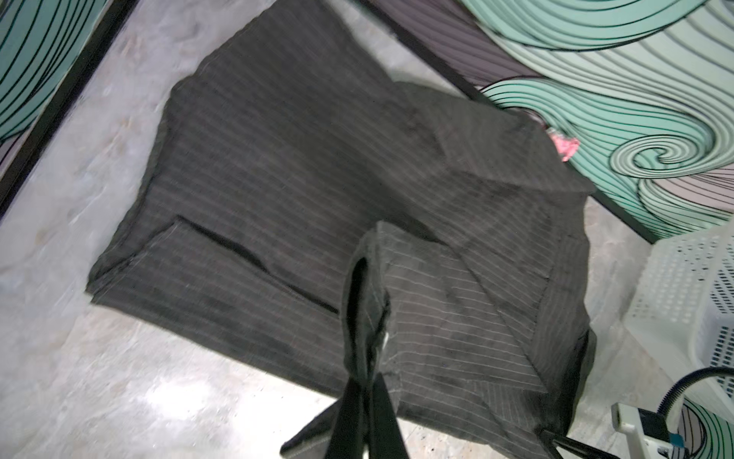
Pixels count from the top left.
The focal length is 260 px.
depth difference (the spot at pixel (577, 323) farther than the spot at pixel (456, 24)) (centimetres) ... 8.8
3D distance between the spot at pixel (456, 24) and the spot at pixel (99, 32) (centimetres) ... 40.9
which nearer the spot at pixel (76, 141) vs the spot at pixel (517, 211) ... spot at pixel (76, 141)
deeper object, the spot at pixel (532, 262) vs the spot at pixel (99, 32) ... spot at pixel (532, 262)
